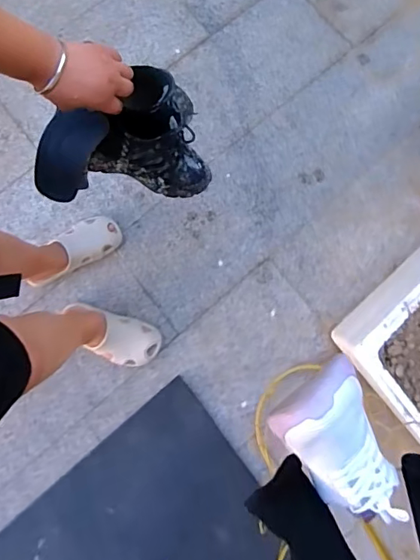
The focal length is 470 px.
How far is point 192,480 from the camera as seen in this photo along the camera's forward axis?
51.17 inches

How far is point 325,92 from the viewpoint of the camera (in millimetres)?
1272

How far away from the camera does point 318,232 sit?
128.8 cm

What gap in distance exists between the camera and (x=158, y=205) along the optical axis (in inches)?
51.05

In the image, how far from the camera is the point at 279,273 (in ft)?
4.263

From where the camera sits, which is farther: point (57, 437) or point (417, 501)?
point (57, 437)

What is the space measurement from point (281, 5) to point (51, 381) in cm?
122.4

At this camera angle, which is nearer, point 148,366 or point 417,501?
point 417,501

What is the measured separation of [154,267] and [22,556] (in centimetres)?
71.9

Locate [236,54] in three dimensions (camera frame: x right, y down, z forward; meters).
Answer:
(0.076, -0.666, 1.275)

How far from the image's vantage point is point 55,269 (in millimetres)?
1232

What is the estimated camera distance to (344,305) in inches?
50.93

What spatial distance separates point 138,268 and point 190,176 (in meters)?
0.606

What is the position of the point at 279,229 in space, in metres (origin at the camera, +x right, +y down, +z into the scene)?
(0.190, -0.149, 1.287)

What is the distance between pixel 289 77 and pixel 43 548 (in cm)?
133.9

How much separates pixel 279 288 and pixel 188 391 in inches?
13.44

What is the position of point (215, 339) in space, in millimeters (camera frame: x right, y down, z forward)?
(18, 131, 1321)

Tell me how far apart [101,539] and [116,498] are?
0.099 m

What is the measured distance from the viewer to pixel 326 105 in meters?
1.274

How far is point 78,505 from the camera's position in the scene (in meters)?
1.339

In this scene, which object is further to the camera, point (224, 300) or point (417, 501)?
point (224, 300)
